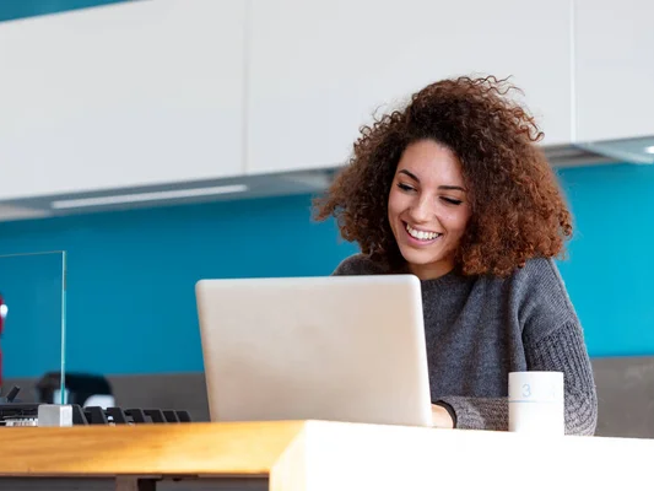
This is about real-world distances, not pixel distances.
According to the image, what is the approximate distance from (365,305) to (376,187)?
99 cm

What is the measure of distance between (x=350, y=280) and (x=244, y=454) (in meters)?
0.36

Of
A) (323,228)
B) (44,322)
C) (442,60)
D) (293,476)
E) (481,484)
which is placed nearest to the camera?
(293,476)

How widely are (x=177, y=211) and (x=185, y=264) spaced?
179mm

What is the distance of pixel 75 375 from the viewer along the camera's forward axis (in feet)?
14.0

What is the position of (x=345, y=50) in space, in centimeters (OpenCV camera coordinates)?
(5, -51, 344)

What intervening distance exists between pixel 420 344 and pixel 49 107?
2.57 metres

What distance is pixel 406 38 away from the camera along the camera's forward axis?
3.34 meters

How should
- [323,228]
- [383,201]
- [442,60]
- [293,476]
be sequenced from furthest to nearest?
[323,228] > [442,60] > [383,201] > [293,476]

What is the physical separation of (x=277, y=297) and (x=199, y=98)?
6.94 feet

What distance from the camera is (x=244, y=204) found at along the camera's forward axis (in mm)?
4142

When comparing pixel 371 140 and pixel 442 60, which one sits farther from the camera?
pixel 442 60

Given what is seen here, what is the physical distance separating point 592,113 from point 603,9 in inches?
9.7

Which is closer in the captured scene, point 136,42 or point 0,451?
point 0,451

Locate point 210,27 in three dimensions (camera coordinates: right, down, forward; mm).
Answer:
(-326, -609, 3661)

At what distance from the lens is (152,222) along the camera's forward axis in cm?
431

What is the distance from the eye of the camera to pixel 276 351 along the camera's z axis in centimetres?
165

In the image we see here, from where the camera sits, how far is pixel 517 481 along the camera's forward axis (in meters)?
1.65

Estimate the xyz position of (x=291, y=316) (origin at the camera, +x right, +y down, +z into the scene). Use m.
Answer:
(-0.04, 0.09, 1.63)

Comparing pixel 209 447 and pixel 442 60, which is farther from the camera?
pixel 442 60

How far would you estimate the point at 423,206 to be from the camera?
7.64 ft

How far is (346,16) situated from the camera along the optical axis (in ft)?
11.3

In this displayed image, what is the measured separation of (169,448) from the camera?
1.35 m
